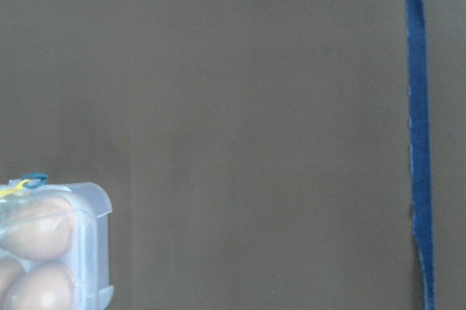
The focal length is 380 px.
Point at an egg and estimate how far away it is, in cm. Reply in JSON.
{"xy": [46, 289], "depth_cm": 23.6}
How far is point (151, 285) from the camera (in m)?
0.264
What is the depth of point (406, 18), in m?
0.219
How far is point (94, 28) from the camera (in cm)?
29.5
